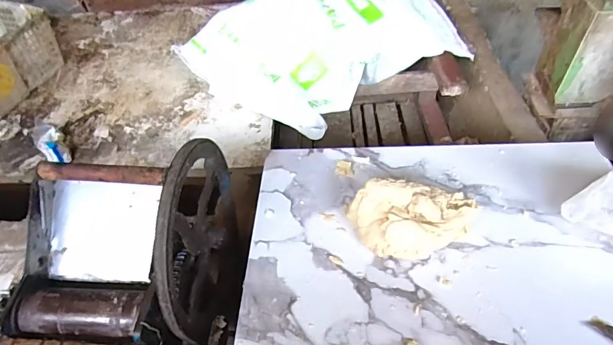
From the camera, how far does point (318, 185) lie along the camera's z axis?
599mm

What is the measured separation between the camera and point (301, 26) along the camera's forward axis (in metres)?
1.001

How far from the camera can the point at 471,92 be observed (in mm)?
1146

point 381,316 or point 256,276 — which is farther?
point 256,276

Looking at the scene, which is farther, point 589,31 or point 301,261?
point 589,31

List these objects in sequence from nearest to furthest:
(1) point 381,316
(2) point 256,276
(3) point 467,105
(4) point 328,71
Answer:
(1) point 381,316 → (2) point 256,276 → (4) point 328,71 → (3) point 467,105

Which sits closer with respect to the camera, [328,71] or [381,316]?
[381,316]

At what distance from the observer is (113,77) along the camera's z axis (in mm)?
1194

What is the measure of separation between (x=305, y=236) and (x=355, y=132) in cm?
73.5

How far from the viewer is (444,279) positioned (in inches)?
18.85

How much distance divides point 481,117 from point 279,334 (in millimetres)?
854

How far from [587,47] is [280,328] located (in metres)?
0.815

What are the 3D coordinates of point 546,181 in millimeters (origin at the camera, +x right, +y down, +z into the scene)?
(332, 14, 569)

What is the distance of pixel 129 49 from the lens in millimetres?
1298

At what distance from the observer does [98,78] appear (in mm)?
1194

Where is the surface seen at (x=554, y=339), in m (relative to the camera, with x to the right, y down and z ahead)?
(0.259, 0.175, 0.421)

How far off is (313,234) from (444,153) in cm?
24.2

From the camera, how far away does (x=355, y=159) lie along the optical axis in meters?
0.626

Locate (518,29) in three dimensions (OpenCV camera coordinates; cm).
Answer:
(81.2, -54.3, 160.6)

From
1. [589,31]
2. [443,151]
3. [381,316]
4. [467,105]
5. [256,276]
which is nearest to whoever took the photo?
[381,316]

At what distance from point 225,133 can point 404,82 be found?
51.7cm

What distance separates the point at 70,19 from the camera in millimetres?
1463

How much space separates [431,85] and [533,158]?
603mm
